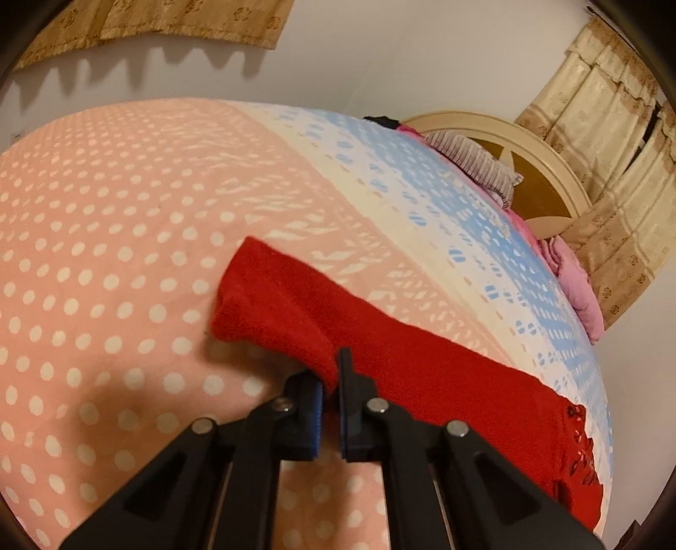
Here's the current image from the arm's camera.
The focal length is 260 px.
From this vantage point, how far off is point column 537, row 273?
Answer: 0.638 metres.
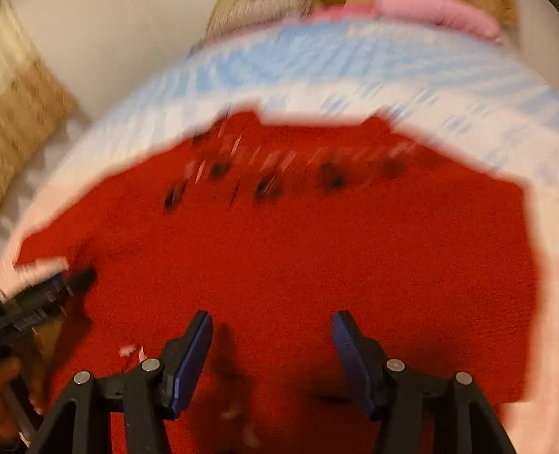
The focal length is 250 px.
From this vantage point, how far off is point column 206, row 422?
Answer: 0.098 metres.
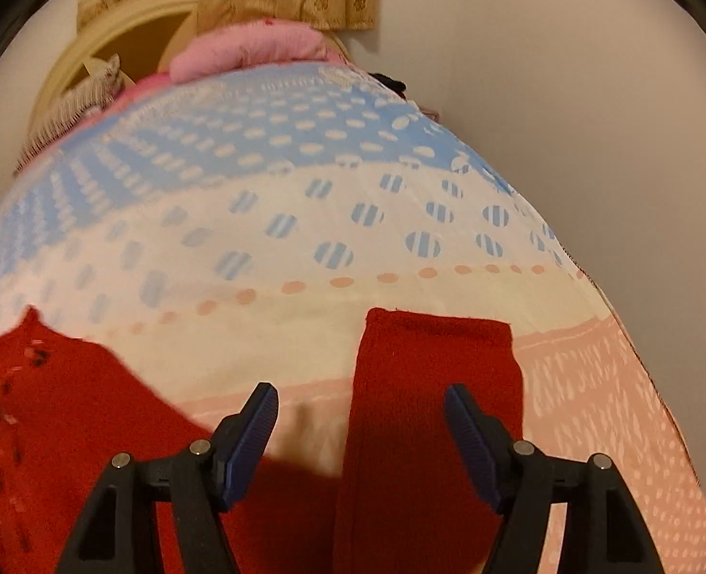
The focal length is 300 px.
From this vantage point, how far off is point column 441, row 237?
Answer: 0.249 metres.
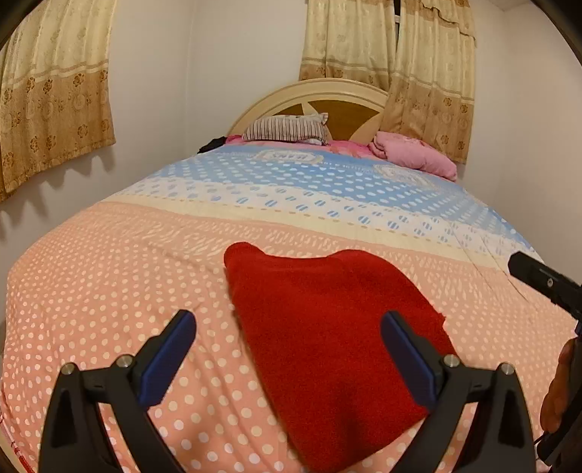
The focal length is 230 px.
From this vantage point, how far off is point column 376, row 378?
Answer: 0.151 metres.
